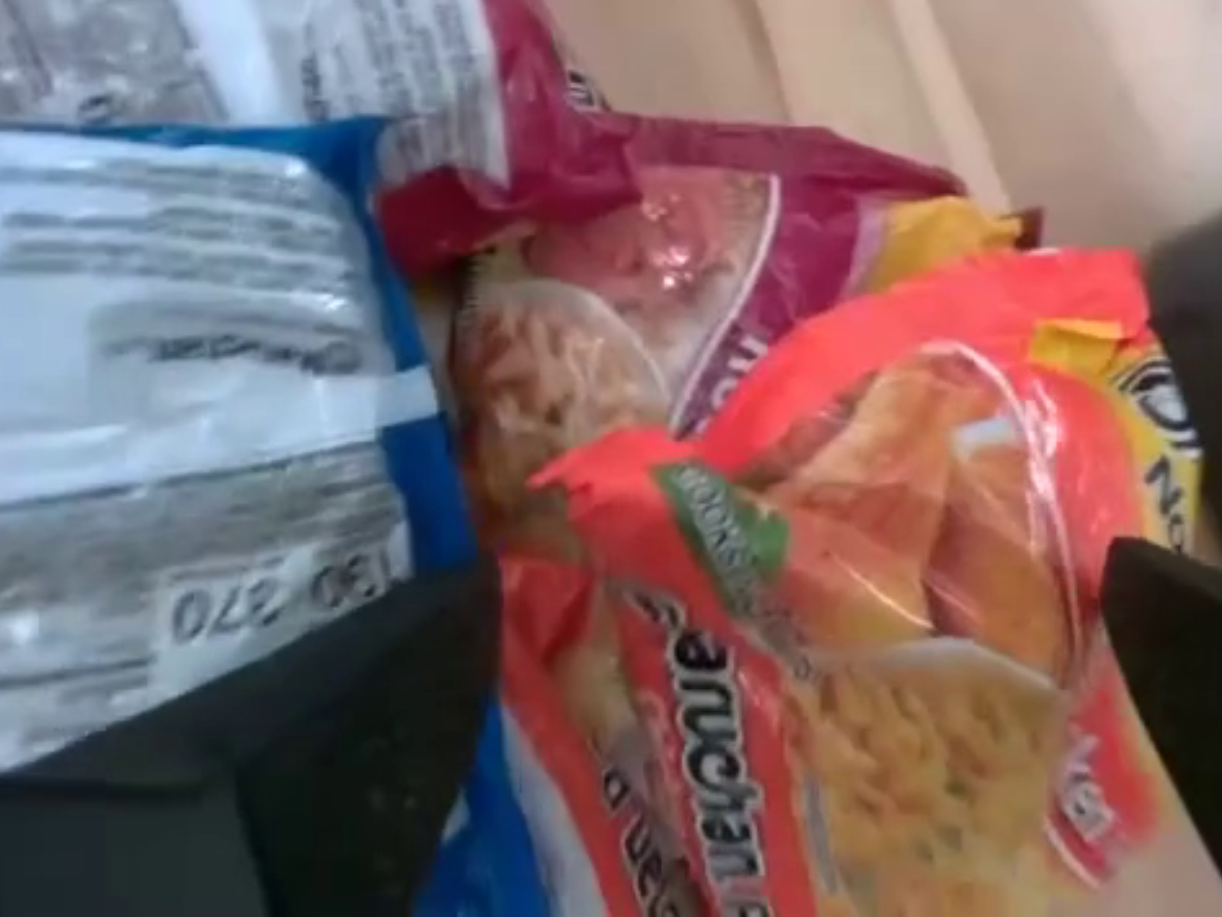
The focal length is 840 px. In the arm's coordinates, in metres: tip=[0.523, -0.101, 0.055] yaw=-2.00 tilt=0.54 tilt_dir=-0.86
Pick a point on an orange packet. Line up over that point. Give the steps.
Orange packet: at (856, 636)
Spot straight below the gripper: (805, 597)
Gap right in the image ≈ 0.005 m
Gap up in the image ≈ -0.006 m
Image right, in the arm's axes = (cos(yaw), sin(yaw)) = (cos(-2.00), sin(-2.00)) = (-0.416, -0.909)
Image up, in the arm's axes = (-sin(yaw), cos(yaw)) = (0.909, -0.416)
Move = gap right · image right + gap up · image up = 0.005 · (-0.416, -0.909) + (-0.006) · (0.909, -0.416) = (-0.008, -0.002) m
New position = tip + move = (0.523, -0.101) + (-0.008, -0.002) = (0.515, -0.103) m
Length of the move = √((-0.008)² + (-0.002)²) = 0.008 m
Lined up before the move (within 0.02 m)? 0.008 < 0.02, so yes
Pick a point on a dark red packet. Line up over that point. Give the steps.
Dark red packet: at (652, 246)
Spot straight below the gripper: (805, 597)
Gap right in the image ≈ -0.016 m
Gap up in the image ≈ 0.055 m
Image right, in the arm's axes = (cos(yaw), sin(yaw)) = (cos(-2.00), sin(-2.00)) = (-0.416, -0.909)
Image up, in the arm's axes = (-sin(yaw), cos(yaw)) = (0.909, -0.416)
Move = gap right · image right + gap up · image up = -0.016 · (-0.416, -0.909) + 0.055 · (0.909, -0.416) = (0.057, -0.008) m
New position = tip + move = (0.523, -0.101) + (0.057, -0.008) = (0.580, -0.109) m
Length of the move = √(0.057² + (-0.008)²) = 0.058 m
Lined up before the move (within 0.02 m)? 0.058 ≥ 0.02, so no
